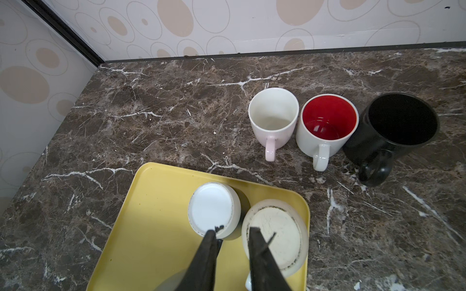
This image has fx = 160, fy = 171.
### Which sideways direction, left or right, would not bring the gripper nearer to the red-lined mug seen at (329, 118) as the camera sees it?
left

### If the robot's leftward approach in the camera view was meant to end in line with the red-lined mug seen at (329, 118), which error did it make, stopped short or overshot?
overshot

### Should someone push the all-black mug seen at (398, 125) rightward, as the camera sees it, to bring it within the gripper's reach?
no

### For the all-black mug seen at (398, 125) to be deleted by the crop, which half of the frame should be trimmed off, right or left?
right

